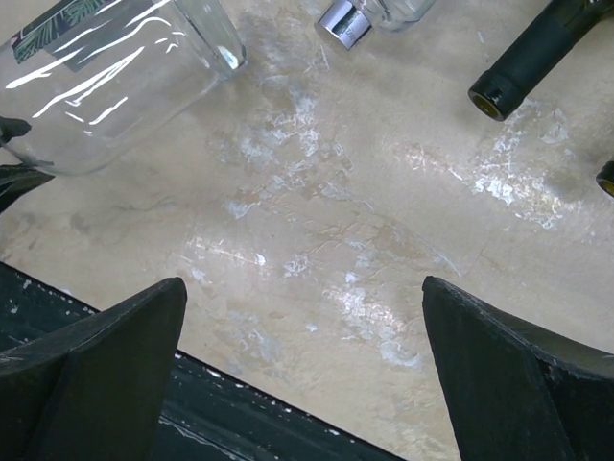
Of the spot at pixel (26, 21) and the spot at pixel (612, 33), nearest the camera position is the spot at pixel (612, 33).
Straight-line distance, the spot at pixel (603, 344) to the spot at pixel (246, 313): 274 millimeters.
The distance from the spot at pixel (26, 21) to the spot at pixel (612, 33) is 488 millimeters.
